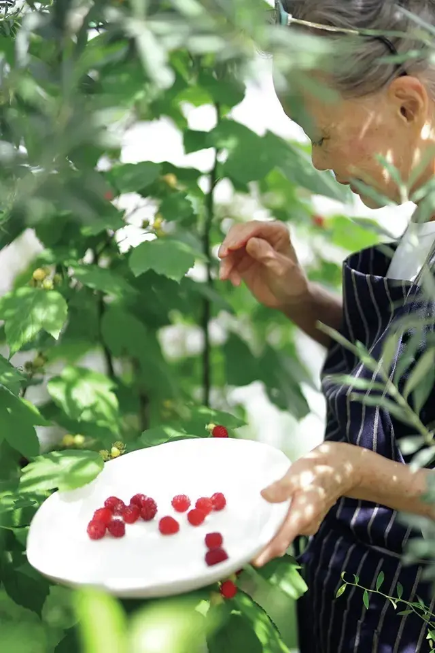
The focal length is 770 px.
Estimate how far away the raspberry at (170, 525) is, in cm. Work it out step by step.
Edge pixels: (158, 525), (179, 525)
True size ≈ 2.6 cm
Size in pixels = 179 - 158 = 21 px
Distance from the camera = focal length · true size / size in pixels = 770 · 2.6 / 21 = 95.3 cm
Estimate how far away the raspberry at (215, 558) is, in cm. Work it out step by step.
Edge pixels: (204, 560), (226, 553)
True size ≈ 2.6 cm
Size in pixels = √((226 - 204)² + (560 - 553)²) = 23 px
Distance from the camera = focal length · true size / size in pixels = 770 · 2.6 / 23 = 87.0 cm
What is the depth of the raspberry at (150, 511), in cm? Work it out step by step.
Edge pixels: (148, 497), (148, 521)
True size ≈ 3.1 cm
Size in pixels = 521 - 497 = 24 px
Distance from the camera = focal length · true size / size in pixels = 770 · 3.1 / 24 = 99.5 cm
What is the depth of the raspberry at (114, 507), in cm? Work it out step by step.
Edge pixels: (105, 500), (122, 511)
True size ≈ 2.7 cm
Size in pixels = √((122 - 105)² + (511 - 500)²) = 20 px
Distance from the camera = focal length · true size / size in pixels = 770 · 2.7 / 20 = 104.0 cm
